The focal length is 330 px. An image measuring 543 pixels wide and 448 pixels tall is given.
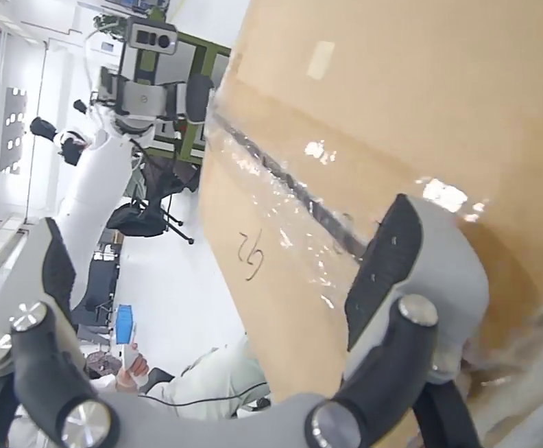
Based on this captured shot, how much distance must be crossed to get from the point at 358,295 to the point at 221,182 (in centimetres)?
23.3

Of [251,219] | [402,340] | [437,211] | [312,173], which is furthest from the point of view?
[251,219]

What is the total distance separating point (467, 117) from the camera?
10.6 cm

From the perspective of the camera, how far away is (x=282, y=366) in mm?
192

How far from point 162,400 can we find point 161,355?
7.535ft

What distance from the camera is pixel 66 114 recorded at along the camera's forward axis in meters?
5.61

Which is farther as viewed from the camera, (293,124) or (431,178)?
(293,124)

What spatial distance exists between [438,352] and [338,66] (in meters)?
0.14

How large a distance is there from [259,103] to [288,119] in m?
0.05

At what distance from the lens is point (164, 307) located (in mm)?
3235

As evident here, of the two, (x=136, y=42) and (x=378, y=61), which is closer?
(x=378, y=61)

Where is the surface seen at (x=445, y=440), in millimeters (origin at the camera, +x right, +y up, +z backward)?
(36, -45, -73)

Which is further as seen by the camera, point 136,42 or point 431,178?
point 136,42

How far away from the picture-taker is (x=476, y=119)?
0.339 ft

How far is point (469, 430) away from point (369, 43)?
5.99 inches

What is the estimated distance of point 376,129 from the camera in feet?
0.48

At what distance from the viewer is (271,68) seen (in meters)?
0.24

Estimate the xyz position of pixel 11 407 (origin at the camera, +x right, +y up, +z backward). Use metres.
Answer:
(-0.062, -0.044, -0.070)

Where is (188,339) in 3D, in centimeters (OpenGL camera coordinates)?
(-65.4, -90.1, -250.3)

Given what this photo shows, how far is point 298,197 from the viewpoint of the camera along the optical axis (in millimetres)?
192

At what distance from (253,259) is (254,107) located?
4.60 inches

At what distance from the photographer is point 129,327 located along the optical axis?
14.182 feet

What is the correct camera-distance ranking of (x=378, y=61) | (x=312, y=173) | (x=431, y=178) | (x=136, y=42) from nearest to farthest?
(x=431, y=178) → (x=378, y=61) → (x=312, y=173) → (x=136, y=42)
